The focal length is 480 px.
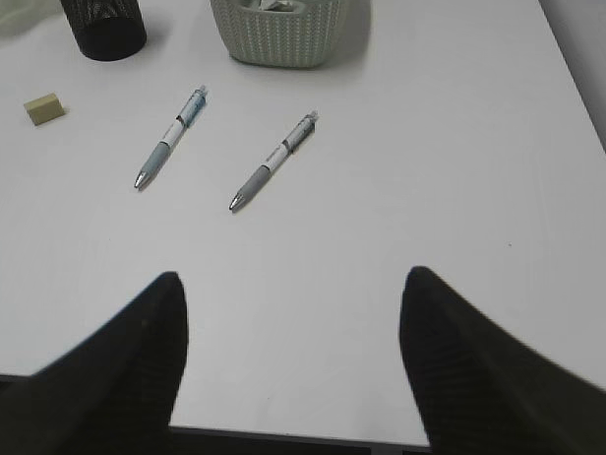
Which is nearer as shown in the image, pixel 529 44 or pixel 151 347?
pixel 151 347

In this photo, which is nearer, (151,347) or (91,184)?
(151,347)

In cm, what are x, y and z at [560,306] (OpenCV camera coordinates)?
(19.7, 6.0, 37.7)

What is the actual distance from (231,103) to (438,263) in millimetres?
268

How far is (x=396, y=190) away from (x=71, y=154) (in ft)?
1.019

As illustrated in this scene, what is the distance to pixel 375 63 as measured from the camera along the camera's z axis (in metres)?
0.549

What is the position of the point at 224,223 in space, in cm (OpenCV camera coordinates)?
(-6.8, -0.4, 41.7)

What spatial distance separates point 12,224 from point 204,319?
0.637 feet

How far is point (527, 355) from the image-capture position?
82 millimetres

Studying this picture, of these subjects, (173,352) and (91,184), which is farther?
(91,184)

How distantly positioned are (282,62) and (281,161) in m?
0.140

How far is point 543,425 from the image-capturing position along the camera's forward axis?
0.205ft

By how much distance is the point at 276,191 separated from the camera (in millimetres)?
438

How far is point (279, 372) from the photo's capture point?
1.129 ft

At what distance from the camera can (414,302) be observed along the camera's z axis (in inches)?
4.33

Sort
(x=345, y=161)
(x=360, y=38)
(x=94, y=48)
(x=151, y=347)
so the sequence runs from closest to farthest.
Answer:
(x=151, y=347), (x=345, y=161), (x=94, y=48), (x=360, y=38)

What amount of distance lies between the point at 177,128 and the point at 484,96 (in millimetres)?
325

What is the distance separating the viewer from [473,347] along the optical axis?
84 mm

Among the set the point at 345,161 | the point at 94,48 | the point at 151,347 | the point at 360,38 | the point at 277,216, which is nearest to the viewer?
the point at 151,347

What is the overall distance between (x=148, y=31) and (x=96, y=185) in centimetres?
24.4

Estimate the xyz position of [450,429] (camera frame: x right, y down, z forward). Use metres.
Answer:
(0.028, 0.038, 0.094)

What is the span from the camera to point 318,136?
480 millimetres

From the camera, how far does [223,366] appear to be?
34.6 cm
